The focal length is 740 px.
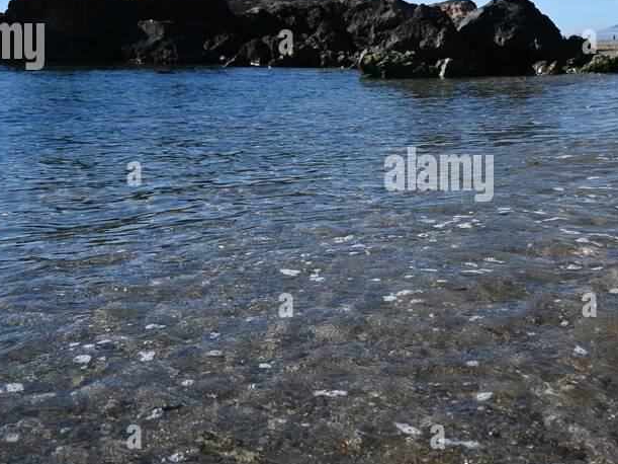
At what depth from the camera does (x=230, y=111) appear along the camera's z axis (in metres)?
37.8

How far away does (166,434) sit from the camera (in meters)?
6.37

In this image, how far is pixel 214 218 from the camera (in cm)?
1397

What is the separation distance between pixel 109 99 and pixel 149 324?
131 feet

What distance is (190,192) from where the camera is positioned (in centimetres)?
1668

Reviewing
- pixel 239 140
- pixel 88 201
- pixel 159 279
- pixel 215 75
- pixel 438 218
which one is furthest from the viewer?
pixel 215 75

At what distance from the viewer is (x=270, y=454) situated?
5.90m

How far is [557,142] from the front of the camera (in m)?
21.7

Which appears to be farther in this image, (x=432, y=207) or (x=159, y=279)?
(x=432, y=207)

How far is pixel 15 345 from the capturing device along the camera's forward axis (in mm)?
8407

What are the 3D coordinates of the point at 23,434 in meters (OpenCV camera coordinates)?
(-2.27, 1.64, 6.55)

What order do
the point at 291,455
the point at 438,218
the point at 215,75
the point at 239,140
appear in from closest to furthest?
1. the point at 291,455
2. the point at 438,218
3. the point at 239,140
4. the point at 215,75

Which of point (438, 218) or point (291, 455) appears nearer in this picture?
point (291, 455)

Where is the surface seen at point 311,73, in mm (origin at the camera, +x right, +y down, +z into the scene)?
(320, -15007, 71151)

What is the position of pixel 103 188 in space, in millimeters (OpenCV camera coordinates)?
(-4507, -974, 17719)

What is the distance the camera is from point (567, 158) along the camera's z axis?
61.2 ft

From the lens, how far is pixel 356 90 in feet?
159

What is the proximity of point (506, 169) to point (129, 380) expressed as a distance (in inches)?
487

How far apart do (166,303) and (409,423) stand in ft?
13.8

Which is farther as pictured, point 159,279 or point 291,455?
point 159,279

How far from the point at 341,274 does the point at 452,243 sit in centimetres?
204

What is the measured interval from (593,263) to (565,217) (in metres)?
2.80

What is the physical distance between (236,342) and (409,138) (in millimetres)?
17596
